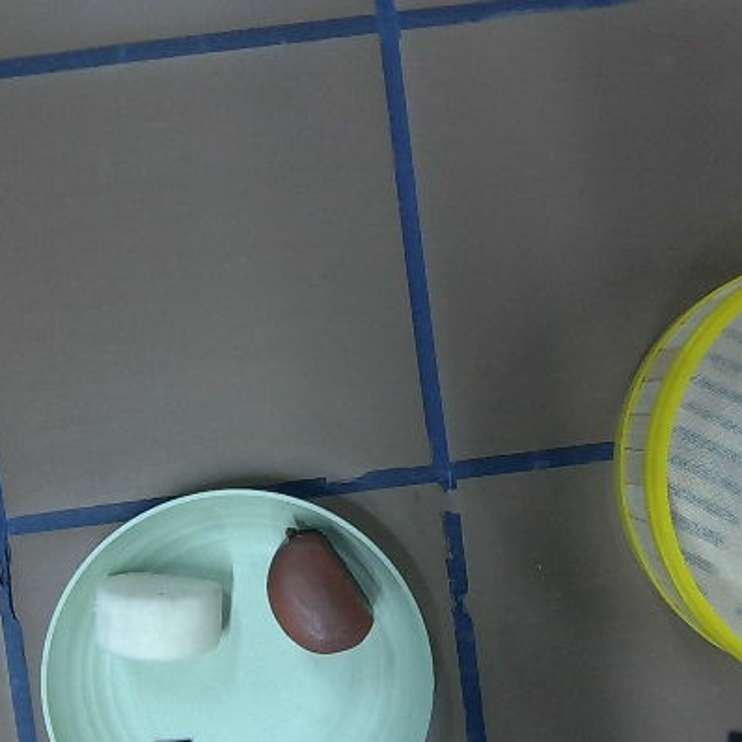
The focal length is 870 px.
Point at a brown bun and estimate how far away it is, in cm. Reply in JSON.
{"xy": [317, 591], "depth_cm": 43.7}
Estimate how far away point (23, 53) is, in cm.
45.3
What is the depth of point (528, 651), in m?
0.486
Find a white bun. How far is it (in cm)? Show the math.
Position in the image: (161, 616)
Endpoints: (96, 614), (223, 621)
Apparent size = √((223 - 96)² + (621 - 614)²) = 127 px
Physical size ≈ 6.5 cm
Depth = focal length · physical size / apparent size = 870 · 6.5 / 127 = 44.5 cm
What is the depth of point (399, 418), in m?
0.472
